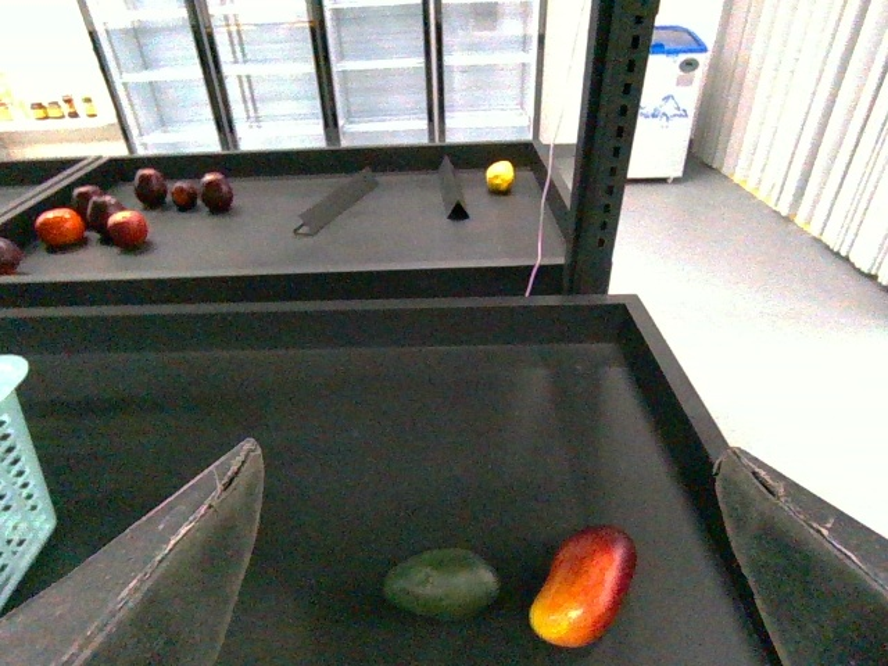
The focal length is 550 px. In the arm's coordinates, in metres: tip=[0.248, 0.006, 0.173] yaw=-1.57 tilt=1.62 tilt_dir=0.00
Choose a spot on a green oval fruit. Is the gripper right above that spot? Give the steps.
Green oval fruit: pixel (441, 584)
Where the gripper would land: below the picture
Gap right in the picture ≈ -0.021 m
Gap up in the picture ≈ 0.241 m
Picture right, in the arm's axes = (cos(yaw), sin(yaw)) = (cos(-1.57), sin(-1.57)) = (0.001, -1.000)
Picture up, in the arm's axes = (-sin(yaw), cos(yaw)) = (1.000, 0.001)
Move = gap right * picture right + gap up * picture up = -0.021 * (0.001, -1.000) + 0.241 * (1.000, 0.001) = (0.241, 0.021) m
New position = tip + move = (0.248, 0.006) + (0.241, 0.021) = (0.489, 0.027) m
Distance to move = sqrt(0.241^2 + 0.021^2) = 0.242 m
Lined up (within 0.02 m)? 0.242 >= 0.02, so no
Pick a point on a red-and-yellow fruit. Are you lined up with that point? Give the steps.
Red-and-yellow fruit: pixel (584, 584)
Where the gripper would land: below the picture
Gap right in the picture ≈ 0.097 m
Gap up in the picture ≈ 0.232 m
Picture right, in the arm's axes = (cos(yaw), sin(yaw)) = (cos(-1.57), sin(-1.57)) = (0.001, -1.000)
Picture up, in the arm's axes = (-sin(yaw), cos(yaw)) = (1.000, 0.001)
Move = gap right * picture right + gap up * picture up = 0.097 * (0.001, -1.000) + 0.232 * (1.000, 0.001) = (0.232, -0.097) m
New position = tip + move = (0.248, 0.006) + (0.232, -0.097) = (0.480, -0.091) m
Distance to move = sqrt(0.232^2 + (-0.097)^2) = 0.251 m
Lined up (within 0.02 m)? 0.251 >= 0.02, so no
